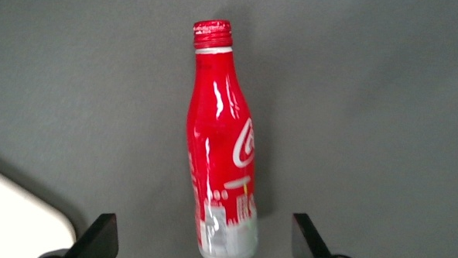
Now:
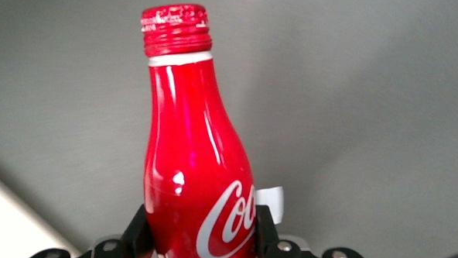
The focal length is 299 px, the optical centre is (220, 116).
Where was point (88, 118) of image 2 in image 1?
[23, 80]
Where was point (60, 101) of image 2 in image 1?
out of view
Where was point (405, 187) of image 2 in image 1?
[320, 118]
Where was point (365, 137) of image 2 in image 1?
[282, 76]
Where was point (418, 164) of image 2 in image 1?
[330, 97]
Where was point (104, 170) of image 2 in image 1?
[48, 127]
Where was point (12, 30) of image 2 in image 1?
out of view
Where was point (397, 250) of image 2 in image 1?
[316, 173]
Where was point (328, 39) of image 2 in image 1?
out of view
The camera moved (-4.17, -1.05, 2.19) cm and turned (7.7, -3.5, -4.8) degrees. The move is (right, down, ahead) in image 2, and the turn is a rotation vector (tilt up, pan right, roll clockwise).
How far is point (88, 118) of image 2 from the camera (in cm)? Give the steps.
In image 1: (23, 80)
Lens distortion: small
Without the rotation = (23, 80) rotated by (-7.7, 3.5, 4.8) degrees = (52, 106)
Shift in x = 52 - 88 = -36 px
Pixels from centre = 52 - 220 = -168 px
Depth = (focal length * move right - pixels from centre * move ahead) / shift = (299 * (-4.17) - (-168) * 2.19) / (-36) = (-1246.83 - (-367.92)) / (-36) = -878.91 / (-36) = 24.4 cm
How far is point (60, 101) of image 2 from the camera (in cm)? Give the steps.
In image 1: out of view, so can't triangulate
Depth by eye ~ 23.6 cm
